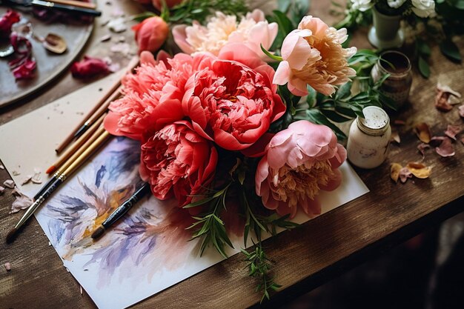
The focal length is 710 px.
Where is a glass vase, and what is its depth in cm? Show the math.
Pixel: (385, 30)
Opposite edges: (374, 6), (393, 47)
Span in the image = sqrt((393 - 374)^2 + (47 - 6)^2) = 45 px
True span ≈ 6.2 cm
Distance from the camera = focal length * true span / span in the image = 710 * 6.2 / 45 = 97.8 cm
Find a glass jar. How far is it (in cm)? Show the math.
Pixel: (369, 138)
Opposite edges: (362, 167), (377, 107)
Span in the image = sqrt((377 - 362)^2 + (167 - 107)^2) = 62 px
True span ≈ 7.5 cm
Distance from the camera = focal length * true span / span in the image = 710 * 7.5 / 62 = 85.9 cm
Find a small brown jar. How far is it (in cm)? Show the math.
Pixel: (396, 76)
Opposite edges: (388, 51), (402, 106)
Span in the image = sqrt((402 - 388)^2 + (106 - 51)^2) = 57 px
True span ≈ 7.1 cm
Distance from the camera = focal length * true span / span in the image = 710 * 7.1 / 57 = 88.4 cm
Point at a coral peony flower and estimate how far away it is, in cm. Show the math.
Pixel: (151, 96)
Opposite edges: (115, 134), (199, 54)
Span in the image = sqrt((199 - 115)^2 + (134 - 54)^2) = 116 px
True span ≈ 13.5 cm
Distance from the camera = focal length * true span / span in the image = 710 * 13.5 / 116 = 82.6 cm
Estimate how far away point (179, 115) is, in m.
0.81
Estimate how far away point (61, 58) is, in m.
0.98
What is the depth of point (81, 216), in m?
0.85
